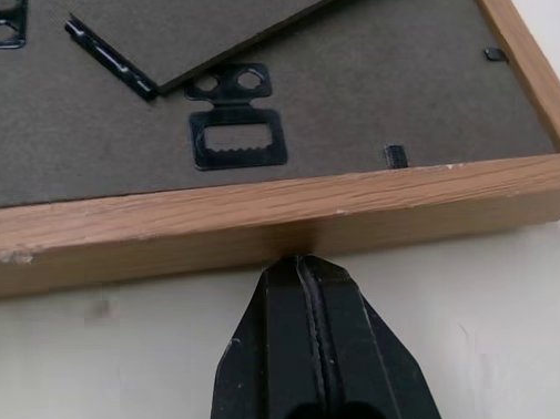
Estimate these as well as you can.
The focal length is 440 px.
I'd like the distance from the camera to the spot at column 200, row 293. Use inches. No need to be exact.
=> Close to 4 inches.
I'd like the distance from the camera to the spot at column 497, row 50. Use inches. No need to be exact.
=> Close to 5 inches.
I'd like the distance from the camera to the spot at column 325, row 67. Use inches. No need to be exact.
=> Close to 5 inches.
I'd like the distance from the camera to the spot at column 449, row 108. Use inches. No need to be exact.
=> Close to 5 inches.
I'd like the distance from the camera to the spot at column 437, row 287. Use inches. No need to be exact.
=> Close to 4 inches.
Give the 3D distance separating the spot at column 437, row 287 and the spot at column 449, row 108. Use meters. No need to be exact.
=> 0.05 meters or so.
